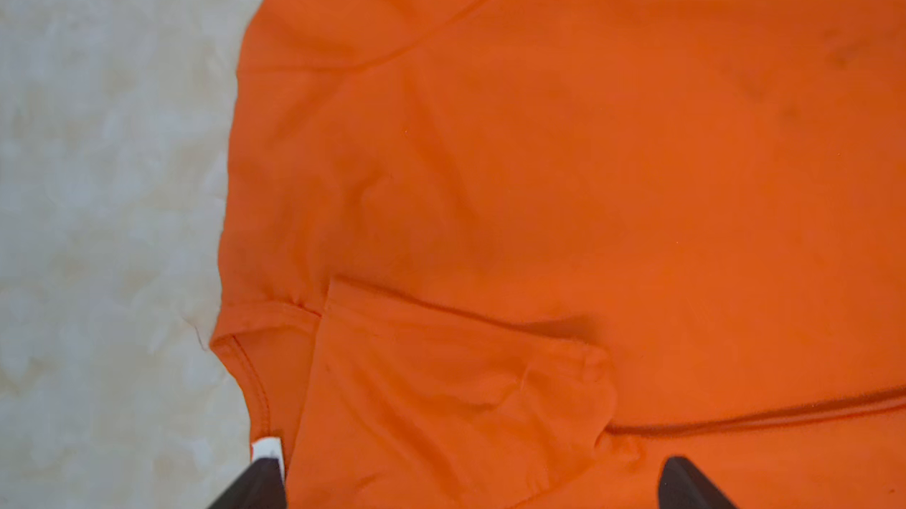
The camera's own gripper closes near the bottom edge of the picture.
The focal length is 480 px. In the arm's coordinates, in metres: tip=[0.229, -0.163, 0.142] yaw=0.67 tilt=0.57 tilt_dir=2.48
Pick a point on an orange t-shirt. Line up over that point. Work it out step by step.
Orange t-shirt: at (735, 198)
Spot straight below the gripper: (518, 349)
Error right in the picture ~ 0.101 m
Error up in the picture ~ 0.067 m
Picture right, in the arm's axes = (cos(yaw), sin(yaw)) = (cos(0.67), sin(0.67)) = (0.784, 0.621)
Picture up, in the arm's axes = (-sin(yaw), cos(yaw)) = (-0.621, 0.784)
Move = error right * picture right + error up * picture up = 0.101 * (0.784, 0.621) + 0.067 * (-0.621, 0.784) = (0.038, 0.115) m
Goal = tip + move = (0.229, -0.163) + (0.038, 0.115) = (0.267, -0.048) m
Length of the move = sqrt(0.038**2 + 0.115**2) = 0.121 m
Already lined up (within 0.02 m)? 0.121 >= 0.02, so no
